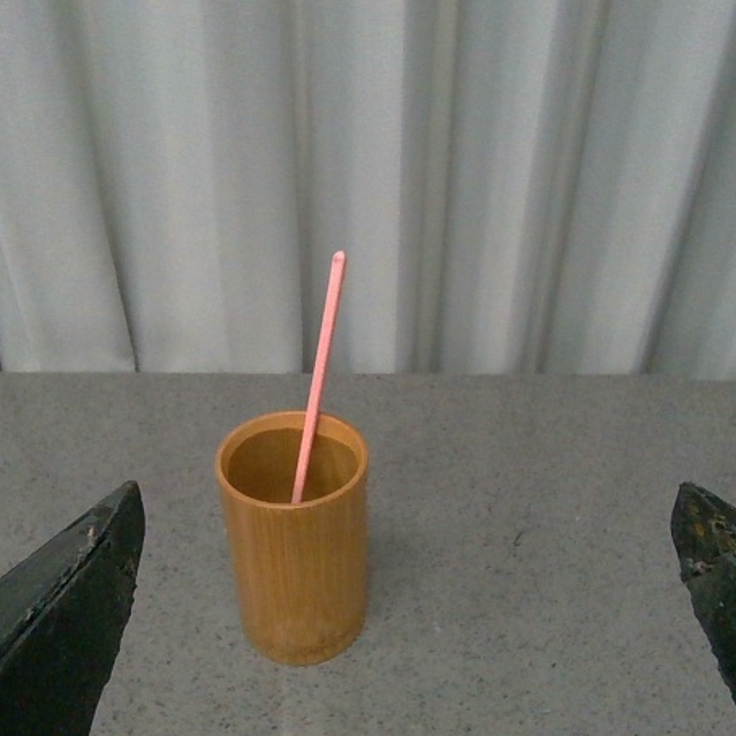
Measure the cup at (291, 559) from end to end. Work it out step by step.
Physical size: about 14.7 cm
Edge pixels: (291, 411), (291, 664)
Size in pixels = 664 - 411 = 253 px
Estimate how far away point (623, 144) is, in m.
0.581
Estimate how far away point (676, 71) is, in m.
0.530
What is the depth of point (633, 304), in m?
0.635
